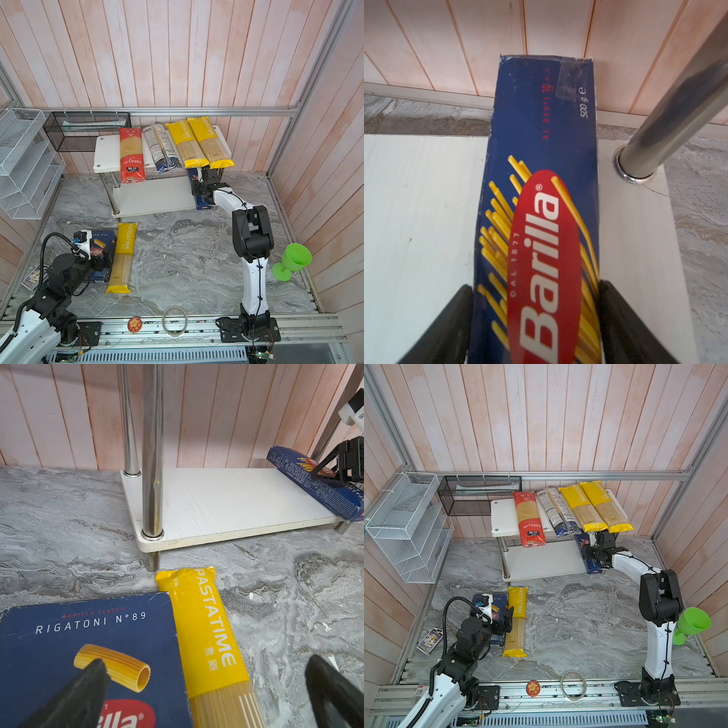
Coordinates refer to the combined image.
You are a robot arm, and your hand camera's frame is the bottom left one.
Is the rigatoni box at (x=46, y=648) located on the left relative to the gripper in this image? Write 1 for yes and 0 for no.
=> 1
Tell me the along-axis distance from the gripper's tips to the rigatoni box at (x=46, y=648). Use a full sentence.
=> Along the gripper's pointing direction, the rigatoni box at (x=46, y=648) lies ahead of the fingertips by 5.2 centimetres.
